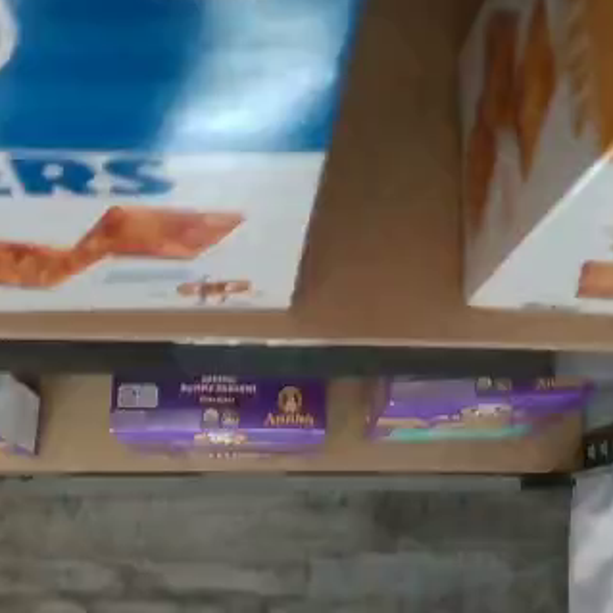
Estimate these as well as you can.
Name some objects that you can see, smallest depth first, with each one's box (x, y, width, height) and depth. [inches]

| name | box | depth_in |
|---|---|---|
| purple snack box | [111, 375, 216, 79] | 29.0 |
| purple snack box | [369, 377, 219, 65] | 30.5 |

